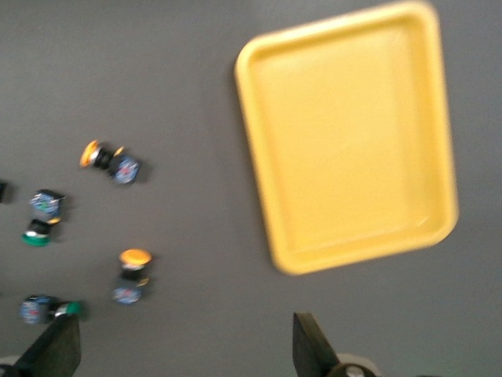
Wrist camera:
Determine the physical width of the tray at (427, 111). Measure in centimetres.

It measures about 27.1 centimetres.

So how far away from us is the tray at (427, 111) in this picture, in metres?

I'd say 0.502 metres.

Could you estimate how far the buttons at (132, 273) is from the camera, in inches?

21.3 inches from the camera.

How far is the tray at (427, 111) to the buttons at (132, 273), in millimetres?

It comes to 478 millimetres.

